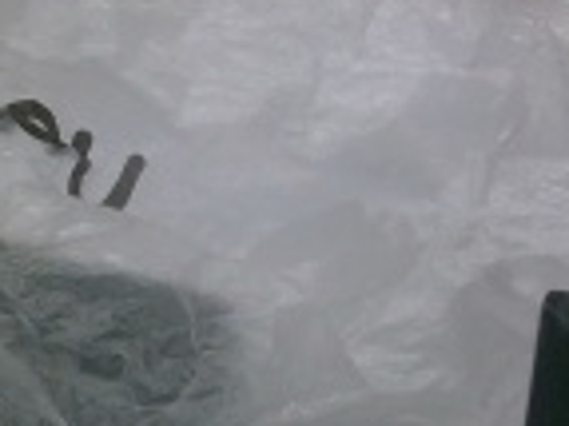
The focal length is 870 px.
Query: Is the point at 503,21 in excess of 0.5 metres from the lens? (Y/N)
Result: N
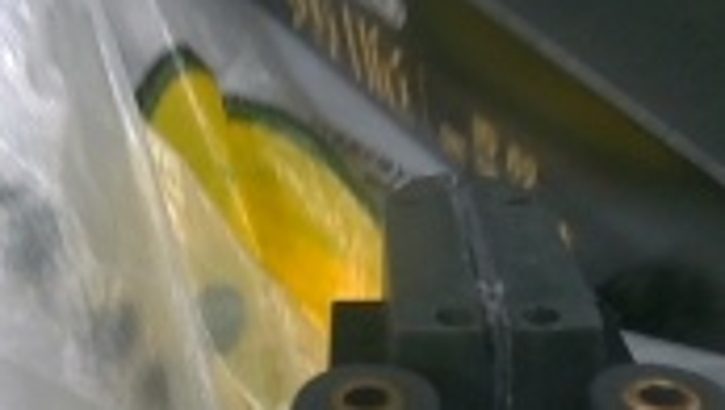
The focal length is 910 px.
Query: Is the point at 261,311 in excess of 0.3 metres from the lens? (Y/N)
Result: N
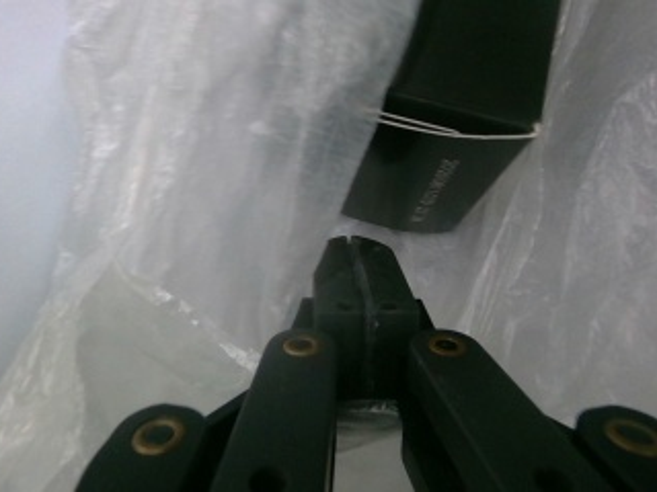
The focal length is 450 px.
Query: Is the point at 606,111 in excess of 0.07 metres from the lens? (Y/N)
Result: Y
